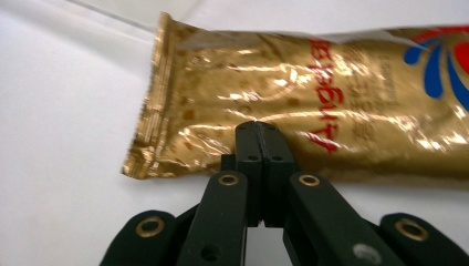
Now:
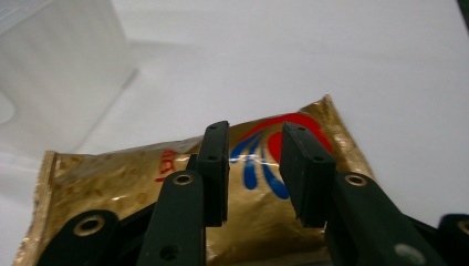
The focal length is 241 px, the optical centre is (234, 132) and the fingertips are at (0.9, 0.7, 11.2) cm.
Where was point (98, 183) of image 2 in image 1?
[232, 57]
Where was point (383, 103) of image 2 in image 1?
out of view
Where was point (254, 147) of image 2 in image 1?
[438, 52]
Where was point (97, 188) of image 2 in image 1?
[232, 63]
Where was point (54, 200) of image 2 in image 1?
[177, 67]
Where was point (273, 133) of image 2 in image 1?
[460, 42]
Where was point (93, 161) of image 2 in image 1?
[216, 35]
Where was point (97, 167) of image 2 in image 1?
[225, 42]
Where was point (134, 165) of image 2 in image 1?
[275, 46]
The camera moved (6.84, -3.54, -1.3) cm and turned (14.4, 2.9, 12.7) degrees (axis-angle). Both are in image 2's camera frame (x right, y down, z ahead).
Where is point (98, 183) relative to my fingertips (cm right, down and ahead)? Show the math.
Same point in image 1: (232, 57)
Lens distortion: small
Without the rotation = (232, 57) rotated by (-14.4, -2.9, -12.7) degrees = (211, 123)
Shift in x = 211 - 98 = 113 px
Pixels from centre = 211 - 234 = -23 px
Depth = (focal length * move right - pixels from centre * move ahead) / shift = (241 * 6.84 - (-23) * (-1.3)) / 113 = (1648.44 - 29.9) / 113 = 1618.54 / 113 = 14.3 cm
Right of the camera = (x - centre x) * depth / focal length = (98 - 234) * 14.3 / 241 = -8.1 cm
Down from the camera = (y - centre y) * depth / focal length = (183 - 132) * 14.3 / 241 = 3.0 cm
From the fingertips = (right, down, depth) - fingertips = (-8.1, 3.0, 14.3) - (0.9, 0.7, 11.2) = (-9.0, 2.3, 3.1) cm
Would closing now pinch that exact spot? no
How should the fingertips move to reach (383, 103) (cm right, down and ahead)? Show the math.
Same point in image 1: out of view, so can't triangulate
Depth by eye: about 17.8 cm
Right of the camera = (x - centre x) * depth / focal length = (383 - 234) * 17.8 / 241 = 11.0 cm
Down from the camera = (y - centre y) * depth / focal length = (103 - 132) * 17.8 / 241 = -2.1 cm
From the fingertips = (right, down, depth) - fingertips = (11.0, -2.1, 17.8) - (0.9, 0.7, 11.2) = (10.1, -2.8, 6.6) cm
Would closing now pinch that exact spot? no
